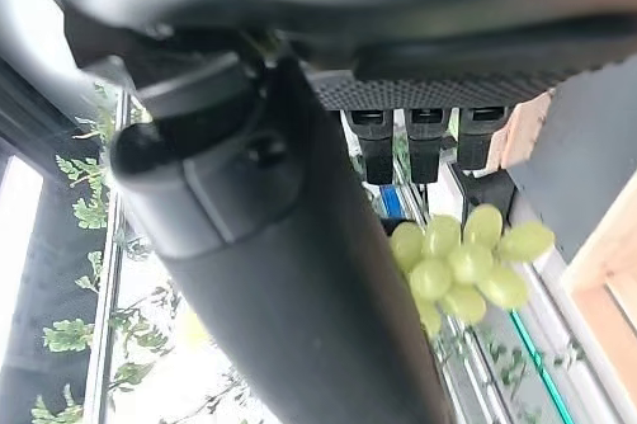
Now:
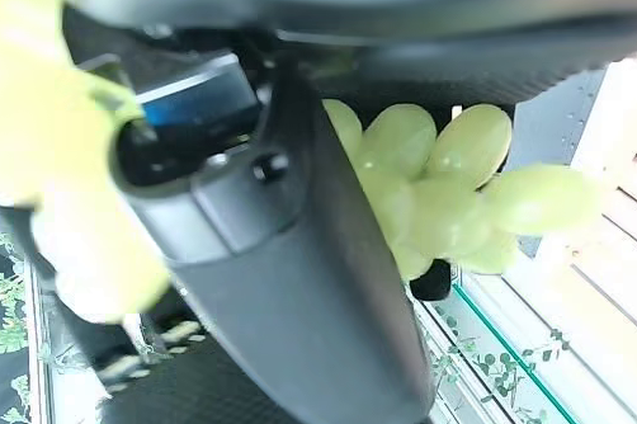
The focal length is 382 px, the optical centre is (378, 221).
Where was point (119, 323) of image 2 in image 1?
hidden
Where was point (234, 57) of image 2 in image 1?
on the gripper
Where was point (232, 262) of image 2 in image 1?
moved
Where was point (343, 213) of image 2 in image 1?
on the gripper
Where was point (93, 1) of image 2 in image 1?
on the gripper
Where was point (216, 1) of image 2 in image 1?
on the gripper
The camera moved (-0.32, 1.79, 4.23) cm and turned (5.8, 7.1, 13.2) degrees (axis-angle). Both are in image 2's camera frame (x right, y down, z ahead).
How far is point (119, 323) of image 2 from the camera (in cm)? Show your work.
Match in image 1: hidden, so can't triangulate
Depth ~ 13.8 cm
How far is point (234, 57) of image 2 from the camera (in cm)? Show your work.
Match in image 1: it moves with the camera, so can't triangulate
Depth ~ 4.9 cm
